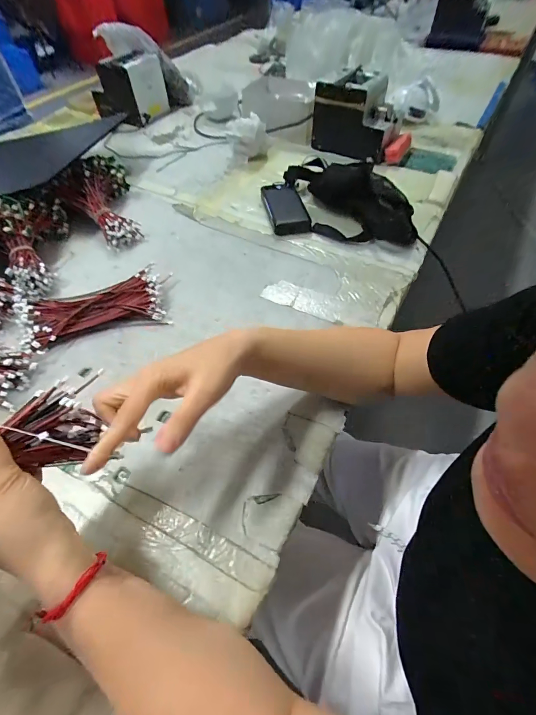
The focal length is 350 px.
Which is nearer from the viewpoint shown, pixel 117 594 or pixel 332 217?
pixel 117 594

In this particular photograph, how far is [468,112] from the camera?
3.557 ft

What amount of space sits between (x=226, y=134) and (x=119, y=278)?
537 millimetres

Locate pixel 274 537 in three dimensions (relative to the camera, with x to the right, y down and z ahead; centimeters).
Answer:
(0.7, 18.4, 35.5)

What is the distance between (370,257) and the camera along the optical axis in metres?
0.62

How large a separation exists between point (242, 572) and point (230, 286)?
410 millimetres

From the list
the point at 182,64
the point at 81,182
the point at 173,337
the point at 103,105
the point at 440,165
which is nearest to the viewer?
the point at 173,337

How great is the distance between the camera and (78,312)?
513 mm

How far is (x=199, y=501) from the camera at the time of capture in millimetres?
376

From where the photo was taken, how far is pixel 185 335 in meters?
0.52

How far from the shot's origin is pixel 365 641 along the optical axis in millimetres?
441

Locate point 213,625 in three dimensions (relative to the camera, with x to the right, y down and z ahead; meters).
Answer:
(-0.046, 0.227, 0.293)

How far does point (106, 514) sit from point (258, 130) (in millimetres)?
857

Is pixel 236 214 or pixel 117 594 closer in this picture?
pixel 117 594

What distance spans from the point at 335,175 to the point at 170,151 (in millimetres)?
437

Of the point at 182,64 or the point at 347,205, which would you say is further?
the point at 182,64

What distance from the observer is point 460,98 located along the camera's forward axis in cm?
103.4

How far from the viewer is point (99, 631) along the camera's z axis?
23.4 cm

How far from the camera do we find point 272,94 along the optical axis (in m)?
0.95

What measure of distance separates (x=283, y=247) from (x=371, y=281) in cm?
17.6

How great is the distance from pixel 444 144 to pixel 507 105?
0.470 feet

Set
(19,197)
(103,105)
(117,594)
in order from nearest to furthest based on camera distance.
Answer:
(117,594) → (19,197) → (103,105)

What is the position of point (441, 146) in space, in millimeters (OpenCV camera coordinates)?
(453, -553, 903)
